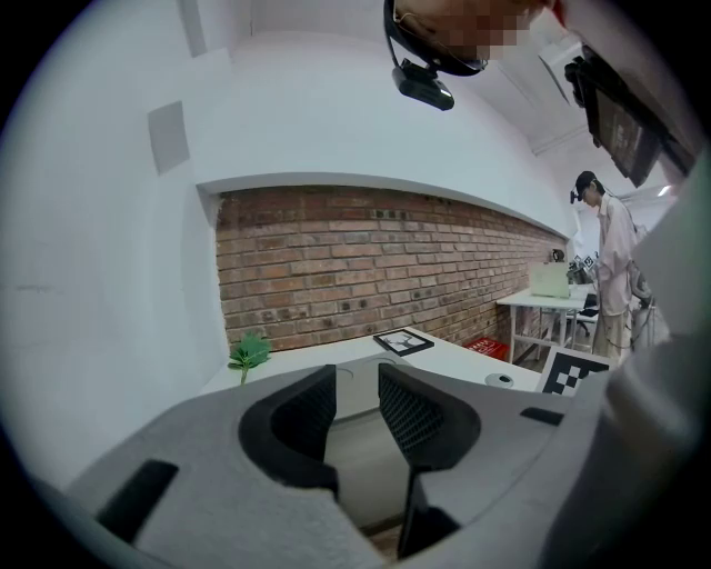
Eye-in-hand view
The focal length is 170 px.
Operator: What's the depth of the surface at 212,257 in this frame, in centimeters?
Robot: 53.4 cm
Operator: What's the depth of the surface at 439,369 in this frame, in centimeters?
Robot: 38.8 cm
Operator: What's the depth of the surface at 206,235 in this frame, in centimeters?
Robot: 49.5 cm
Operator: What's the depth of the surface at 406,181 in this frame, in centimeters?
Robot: 66.1 cm
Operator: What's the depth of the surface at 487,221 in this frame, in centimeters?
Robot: 104.1 cm
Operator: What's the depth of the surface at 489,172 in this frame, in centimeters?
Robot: 86.5 cm
